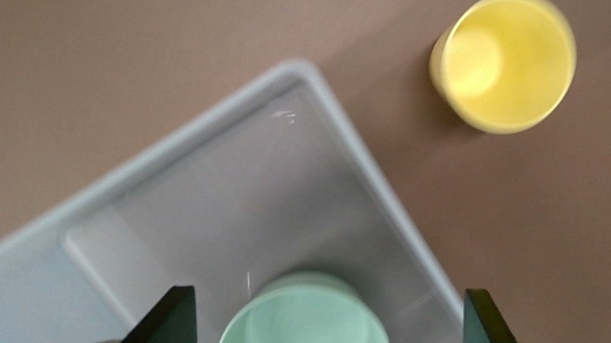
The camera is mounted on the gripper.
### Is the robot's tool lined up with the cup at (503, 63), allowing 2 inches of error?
No

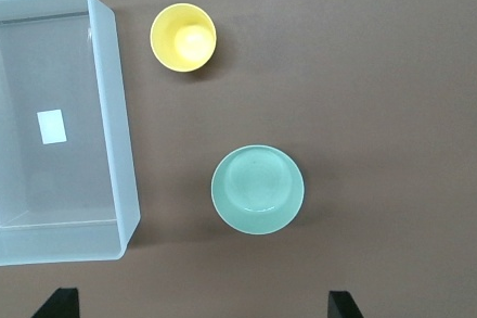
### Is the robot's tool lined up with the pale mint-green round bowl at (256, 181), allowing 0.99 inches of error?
No

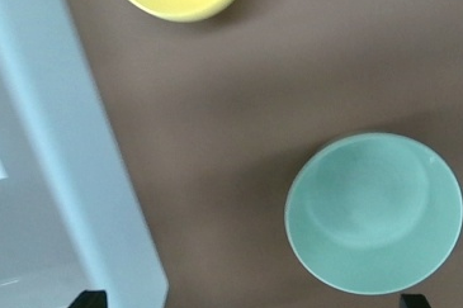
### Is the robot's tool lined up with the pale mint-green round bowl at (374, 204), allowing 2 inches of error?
No

